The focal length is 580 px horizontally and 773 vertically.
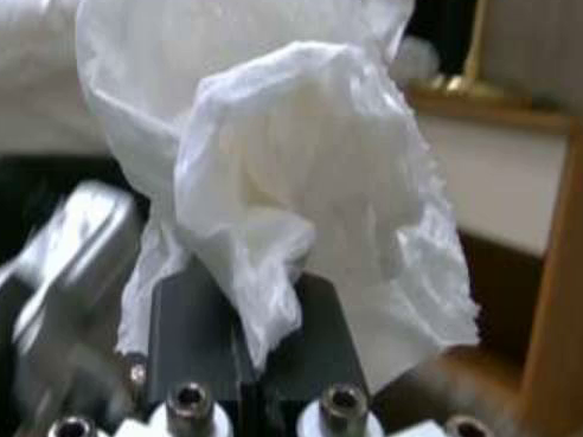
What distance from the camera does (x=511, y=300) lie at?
123.6 centimetres

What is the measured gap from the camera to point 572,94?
1236 millimetres

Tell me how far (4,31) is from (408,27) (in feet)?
3.14

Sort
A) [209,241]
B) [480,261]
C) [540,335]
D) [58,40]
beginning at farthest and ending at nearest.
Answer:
[480,261] → [540,335] → [58,40] → [209,241]

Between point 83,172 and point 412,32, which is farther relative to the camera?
point 412,32

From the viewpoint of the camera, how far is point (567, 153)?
3.064 feet

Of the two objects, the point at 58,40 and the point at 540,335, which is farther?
the point at 540,335

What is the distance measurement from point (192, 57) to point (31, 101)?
0.73m

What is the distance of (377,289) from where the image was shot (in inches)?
5.71

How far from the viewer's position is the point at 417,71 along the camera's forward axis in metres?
1.28

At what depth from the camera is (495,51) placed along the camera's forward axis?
52.85 inches

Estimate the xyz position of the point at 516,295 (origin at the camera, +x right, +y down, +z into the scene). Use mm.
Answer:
(436, 117, 1225)

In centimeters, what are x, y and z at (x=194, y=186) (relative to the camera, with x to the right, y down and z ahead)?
(-1.9, -0.5, 11.5)

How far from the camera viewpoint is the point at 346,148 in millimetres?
134

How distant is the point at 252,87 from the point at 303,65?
0.01m

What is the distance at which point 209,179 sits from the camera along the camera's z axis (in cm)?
11.6
